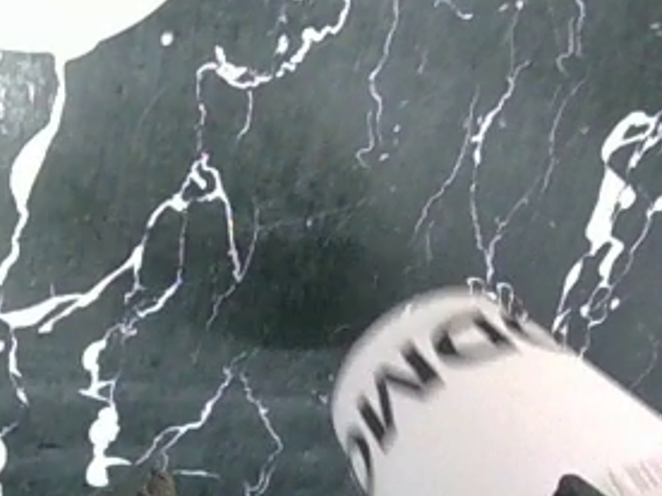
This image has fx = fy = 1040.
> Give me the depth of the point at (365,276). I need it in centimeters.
33.0 centimeters
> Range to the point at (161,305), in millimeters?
302 millimeters
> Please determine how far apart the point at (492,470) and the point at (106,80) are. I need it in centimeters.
13.7 centimeters
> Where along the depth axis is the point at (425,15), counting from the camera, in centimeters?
29.9 centimeters
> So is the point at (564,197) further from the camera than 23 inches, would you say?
No
